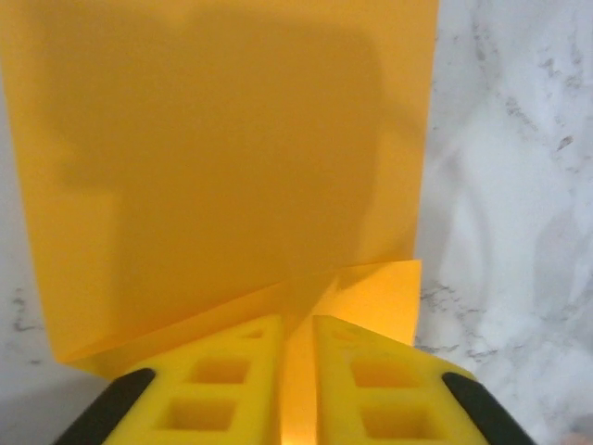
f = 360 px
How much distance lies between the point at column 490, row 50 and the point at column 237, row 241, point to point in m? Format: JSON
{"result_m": 0.111}
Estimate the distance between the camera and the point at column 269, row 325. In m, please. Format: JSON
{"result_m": 0.082}
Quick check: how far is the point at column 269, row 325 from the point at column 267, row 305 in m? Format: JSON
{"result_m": 0.008}
